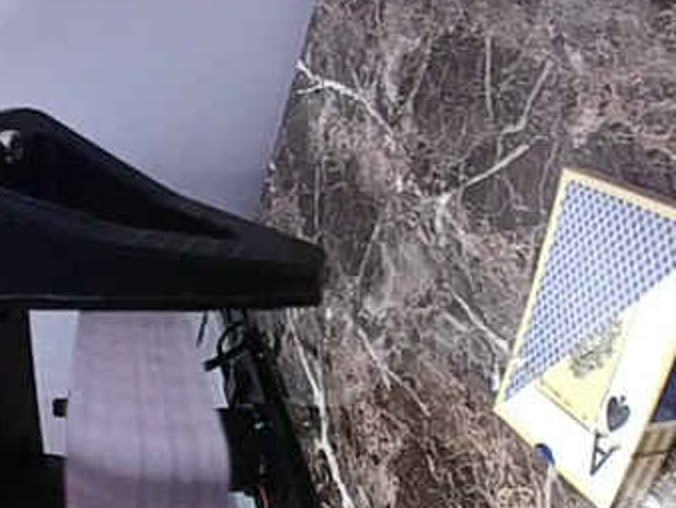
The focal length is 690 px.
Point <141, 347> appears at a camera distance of 8 centimeters.
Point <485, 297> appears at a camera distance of 28 centimeters.
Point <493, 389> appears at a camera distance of 27 centimeters.
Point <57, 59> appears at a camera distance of 47 centimeters.
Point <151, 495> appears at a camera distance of 6 centimeters.
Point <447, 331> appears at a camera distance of 31 centimeters.
